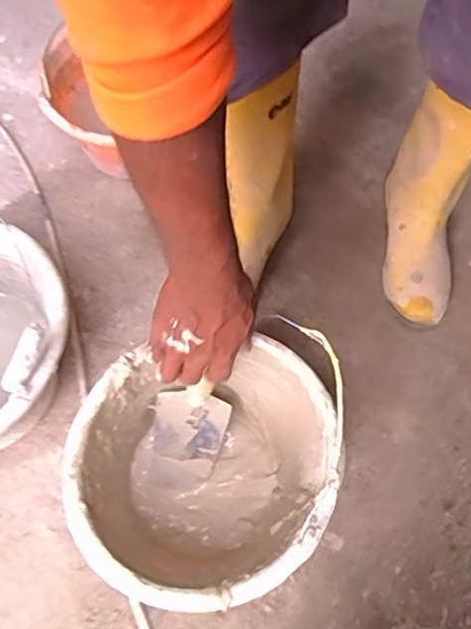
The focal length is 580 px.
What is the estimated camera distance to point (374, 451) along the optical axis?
814mm

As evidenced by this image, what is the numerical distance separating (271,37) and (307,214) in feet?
1.368

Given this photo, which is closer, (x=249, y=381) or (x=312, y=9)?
(x=312, y=9)

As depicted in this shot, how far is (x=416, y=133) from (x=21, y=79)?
2.280 feet

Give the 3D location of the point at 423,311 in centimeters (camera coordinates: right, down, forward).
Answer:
(27.2, -0.5, 84.0)

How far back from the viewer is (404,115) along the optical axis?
101.6cm

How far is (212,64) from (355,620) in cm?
66.2

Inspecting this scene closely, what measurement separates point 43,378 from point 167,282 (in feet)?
0.660

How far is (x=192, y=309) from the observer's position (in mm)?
518

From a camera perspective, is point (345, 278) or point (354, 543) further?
point (345, 278)

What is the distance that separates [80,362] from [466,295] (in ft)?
1.939

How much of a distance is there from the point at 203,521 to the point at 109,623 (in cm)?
15.4

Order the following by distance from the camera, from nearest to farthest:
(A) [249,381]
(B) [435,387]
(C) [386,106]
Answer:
(A) [249,381]
(B) [435,387]
(C) [386,106]

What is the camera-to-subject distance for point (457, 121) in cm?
68.4

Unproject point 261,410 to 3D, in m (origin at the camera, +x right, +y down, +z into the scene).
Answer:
(0.033, 0.121, 0.743)

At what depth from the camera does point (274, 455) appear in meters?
0.760

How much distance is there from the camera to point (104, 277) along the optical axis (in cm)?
88.2

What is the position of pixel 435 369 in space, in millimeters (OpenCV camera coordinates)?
(291, 80, 847)

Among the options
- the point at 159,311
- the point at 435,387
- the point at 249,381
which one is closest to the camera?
the point at 159,311

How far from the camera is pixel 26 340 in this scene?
584 mm

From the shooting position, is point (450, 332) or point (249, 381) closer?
point (249, 381)

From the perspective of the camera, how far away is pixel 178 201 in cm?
41.8

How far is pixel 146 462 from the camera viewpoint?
2.532 ft
